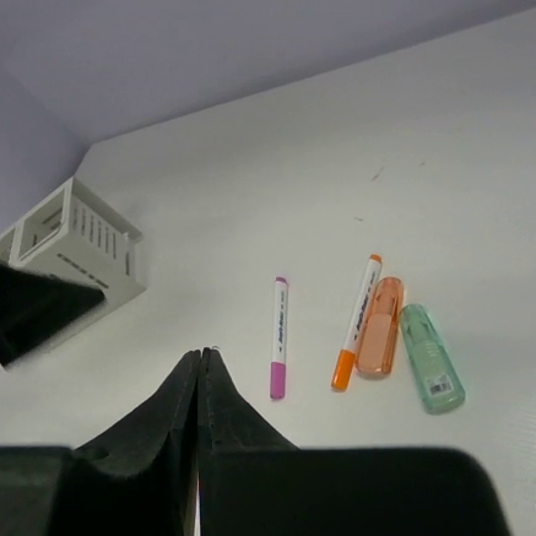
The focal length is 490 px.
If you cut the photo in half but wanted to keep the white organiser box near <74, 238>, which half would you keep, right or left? Left
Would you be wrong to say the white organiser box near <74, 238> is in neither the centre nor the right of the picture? No
